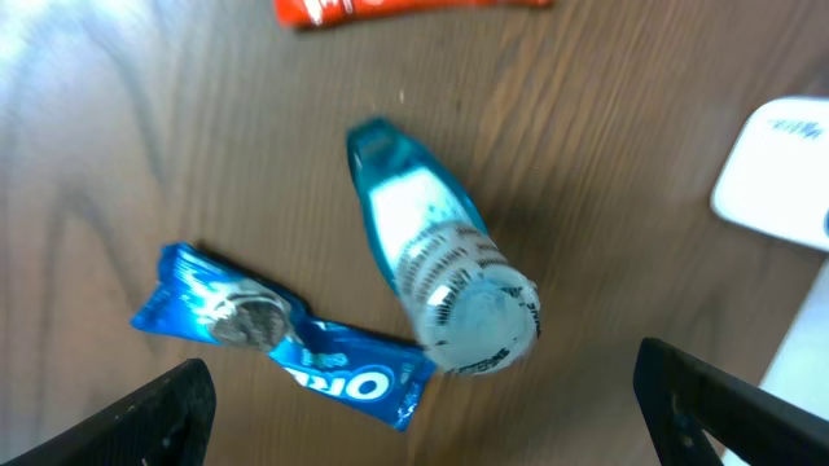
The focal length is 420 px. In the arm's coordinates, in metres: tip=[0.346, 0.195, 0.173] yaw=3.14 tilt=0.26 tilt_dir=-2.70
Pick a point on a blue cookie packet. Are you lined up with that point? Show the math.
Blue cookie packet: pixel (216, 306)
Where the gripper would land: (344, 199)
Error right in the picture ≈ -0.076 m
Error up in the picture ≈ -0.051 m
Picture right, in the arm's axes = (cos(yaw), sin(yaw)) = (cos(3.14), sin(3.14)) = (-1.000, 0.002)
Picture up, in the arm's axes = (-sin(yaw), cos(yaw)) = (-0.002, -1.000)
Move = error right × picture right + error up × picture up = -0.076 × (-1.000, 0.002) + (-0.051) × (-0.002, -1.000) = (0.076, 0.051) m
New position = tip + move = (0.346, 0.195) + (0.076, 0.051) = (0.422, 0.246) m
Distance to move = √(0.076² + 0.051²) = 0.092 m
Lined up (within 0.02 m)? 0.092 ≥ 0.02, so no
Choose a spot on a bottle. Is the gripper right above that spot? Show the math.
Bottle: pixel (468, 297)
Where the gripper would land: (344, 199)
Error right in the picture ≈ 0.015 m
Error up in the picture ≈ 0.017 m (measured in the arm's xy plane; from this camera angle, the point appears below the landing spot)
Picture right, in the arm's axes = (cos(yaw), sin(yaw)) = (cos(3.14), sin(3.14)) = (-1.000, 0.002)
Picture up, in the arm's axes = (-sin(yaw), cos(yaw)) = (-0.002, -1.000)
Move = error right × picture right + error up × picture up = 0.015 × (-1.000, 0.002) + 0.017 × (-0.002, -1.000) = (-0.015, -0.017) m
New position = tip + move = (0.346, 0.195) + (-0.015, -0.017) = (0.331, 0.178) m
Distance to move = √((-0.015)² + (-0.017)²) = 0.023 m
Lined up (within 0.02 m)? 0.023 ≥ 0.02, so no
